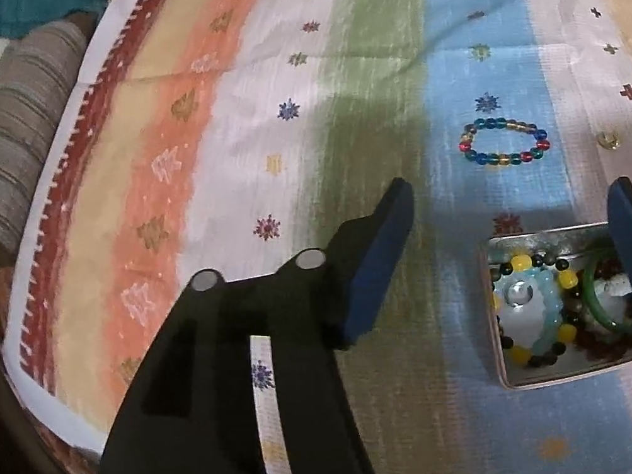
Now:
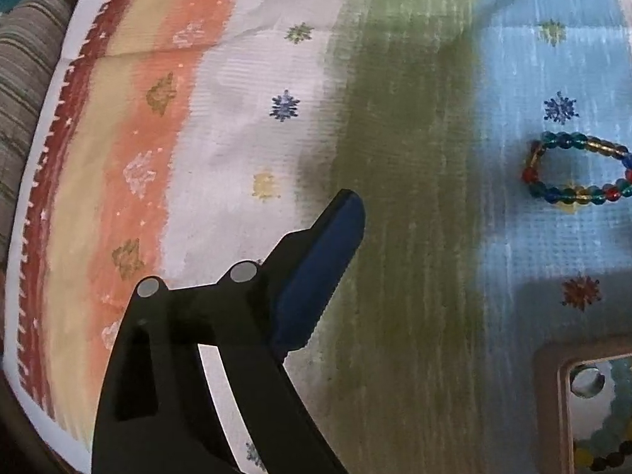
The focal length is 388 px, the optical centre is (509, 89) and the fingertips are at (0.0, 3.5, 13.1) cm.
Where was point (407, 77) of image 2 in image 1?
[377, 87]
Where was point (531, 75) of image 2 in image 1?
[465, 82]
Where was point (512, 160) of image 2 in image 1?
[453, 138]
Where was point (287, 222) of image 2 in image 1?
[292, 187]
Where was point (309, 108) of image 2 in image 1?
[307, 110]
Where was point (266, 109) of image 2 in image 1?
[274, 113]
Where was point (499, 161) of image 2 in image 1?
[444, 139]
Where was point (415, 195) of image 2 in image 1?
[385, 164]
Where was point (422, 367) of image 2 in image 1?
[391, 282]
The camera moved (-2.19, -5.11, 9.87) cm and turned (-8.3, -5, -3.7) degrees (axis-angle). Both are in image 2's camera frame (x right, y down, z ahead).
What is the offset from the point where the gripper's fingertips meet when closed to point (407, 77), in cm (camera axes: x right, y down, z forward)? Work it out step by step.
Same point in image 1: (377, 87)
Lens distortion: small
Without the rotation = (377, 87) rotated by (8.3, 5, 3.7) degrees = (415, 24)
Disparity in y = 24 - 77 = -53 px
Pixels from centre = 24 - 89 = -65 px
Depth = (focal length * move down - pixels from centre * move ahead) / disparity = (388 * (-5.11) - (-65) * 9.87) / (-53) = (-1982.68 - (-641.55)) / (-53) = -1341.13 / (-53) = 25.3 cm
Right of the camera = (x - centre x) * depth / focal length = (407 - 509) * 25.3 / 388 = -6.7 cm
Down from the camera = (y - centre y) * depth / focal length = (77 - 89) * 25.3 / 388 = -0.8 cm
From the fingertips = (right, down, depth) - fingertips = (-6.7, -0.8, 25.3) - (0.0, 3.5, 13.1) = (-6.7, -4.3, 12.2) cm
Would the fingertips close on that exact spot? no
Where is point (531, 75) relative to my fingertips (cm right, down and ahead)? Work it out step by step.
Same point in image 1: (465, 82)
Lens distortion: small
Without the rotation = (465, 82) rotated by (8.3, 5, 3.7) degrees = (501, 24)
Disparity in y = 24 - 75 = -51 px
Pixels from centre = 24 - 89 = -65 px
Depth = (focal length * move down - pixels from centre * move ahead) / disparity = (388 * (-5.11) - (-65) * 9.87) / (-51) = (-1982.68 - (-641.55)) / (-51) = -1341.13 / (-51) = 26.3 cm
Right of the camera = (x - centre x) * depth / focal length = (531 - 509) * 26.3 / 388 = 1.5 cm
Down from the camera = (y - centre y) * depth / focal length = (75 - 89) * 26.3 / 388 = -0.9 cm
From the fingertips = (right, down, depth) - fingertips = (1.5, -0.9, 26.3) - (0.0, 3.5, 13.1) = (1.5, -4.4, 13.2) cm
Would the fingertips close on that exact spot? no
